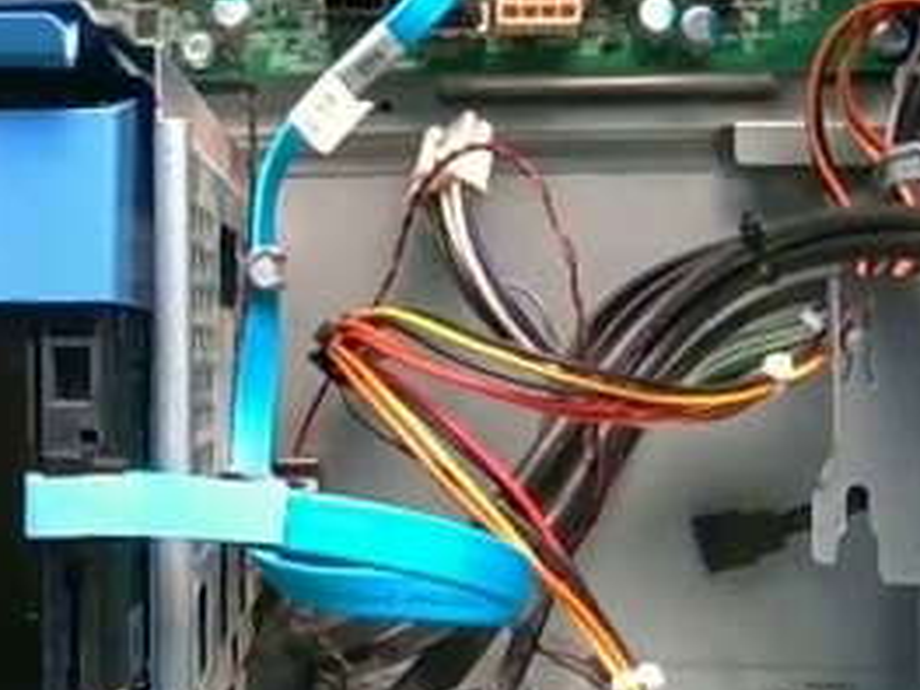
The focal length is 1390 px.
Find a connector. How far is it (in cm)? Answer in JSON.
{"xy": [536, 5], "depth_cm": 31.0}
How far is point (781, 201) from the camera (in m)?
0.327
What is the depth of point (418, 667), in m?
0.273
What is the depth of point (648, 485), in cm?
33.2
